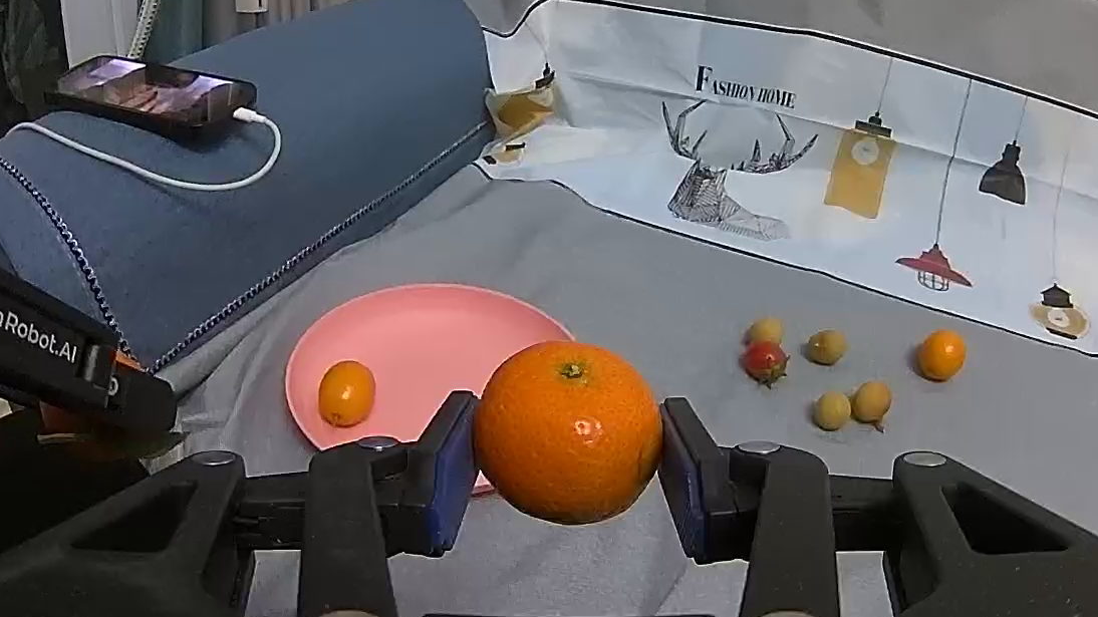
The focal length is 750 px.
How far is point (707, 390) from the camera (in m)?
0.52
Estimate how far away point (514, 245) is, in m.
0.65
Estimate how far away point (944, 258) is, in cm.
68.7
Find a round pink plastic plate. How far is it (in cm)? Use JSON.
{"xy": [430, 341], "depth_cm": 52.0}
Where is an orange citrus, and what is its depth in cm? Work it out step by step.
Location: (569, 422)
Edge pixels: (553, 521), (583, 345)
Apparent size = sqrt((583 - 553)^2 + (521 - 345)^2) = 179 px
Physical size: about 3.1 cm
Distance from the camera = focal length * physical size / apparent size = 750 * 3.1 / 179 = 13.0 cm
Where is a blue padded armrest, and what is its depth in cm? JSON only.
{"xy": [374, 87], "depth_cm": 62.7}
